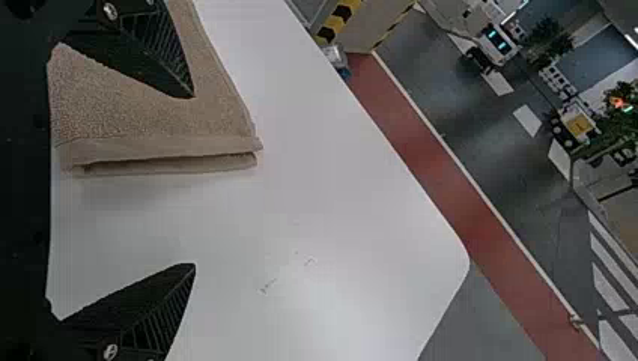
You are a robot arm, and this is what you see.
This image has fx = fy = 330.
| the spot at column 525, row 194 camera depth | 366.8cm |
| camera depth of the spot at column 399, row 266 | 37.2cm |
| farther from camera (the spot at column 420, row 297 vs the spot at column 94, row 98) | the spot at column 420, row 297 |
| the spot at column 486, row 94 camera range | 538.1cm |
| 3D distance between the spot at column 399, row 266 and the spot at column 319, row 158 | 15.6cm |
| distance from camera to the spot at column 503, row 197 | 316.3cm |
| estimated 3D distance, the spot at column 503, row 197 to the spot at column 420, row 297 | 324.4cm |
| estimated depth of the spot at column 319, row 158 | 39.4cm |
